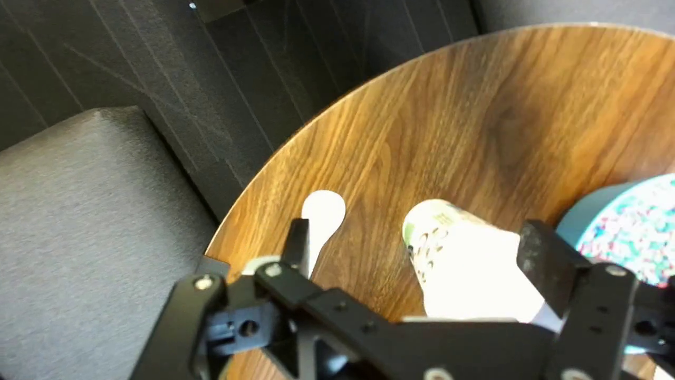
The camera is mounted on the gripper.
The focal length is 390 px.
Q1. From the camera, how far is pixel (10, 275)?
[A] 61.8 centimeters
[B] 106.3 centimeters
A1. [B] 106.3 centimeters

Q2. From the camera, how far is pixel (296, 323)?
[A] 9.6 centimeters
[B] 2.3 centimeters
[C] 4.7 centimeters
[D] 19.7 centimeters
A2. [A] 9.6 centimeters

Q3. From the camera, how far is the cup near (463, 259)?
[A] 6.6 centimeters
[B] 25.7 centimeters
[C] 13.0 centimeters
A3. [B] 25.7 centimeters

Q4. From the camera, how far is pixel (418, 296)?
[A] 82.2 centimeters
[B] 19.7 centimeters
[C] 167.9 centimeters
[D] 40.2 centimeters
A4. [D] 40.2 centimeters

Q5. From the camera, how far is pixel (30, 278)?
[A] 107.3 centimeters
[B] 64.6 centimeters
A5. [A] 107.3 centimeters

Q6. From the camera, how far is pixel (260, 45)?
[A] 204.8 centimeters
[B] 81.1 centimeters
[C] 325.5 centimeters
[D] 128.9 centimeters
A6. [D] 128.9 centimeters

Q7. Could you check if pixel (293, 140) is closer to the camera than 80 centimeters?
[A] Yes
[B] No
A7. [A] Yes

